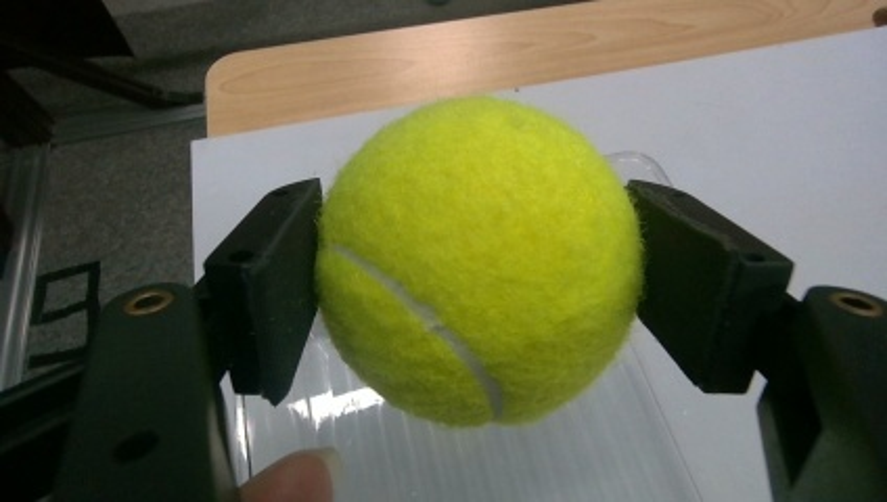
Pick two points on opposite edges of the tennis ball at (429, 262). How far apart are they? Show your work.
True size ≈ 6.7 cm
Edge pixels: (316, 262), (641, 262)
Size in pixels = 641 − 316 = 325 px
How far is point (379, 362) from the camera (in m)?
0.089
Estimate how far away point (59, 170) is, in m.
1.052
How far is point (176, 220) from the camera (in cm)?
100.7
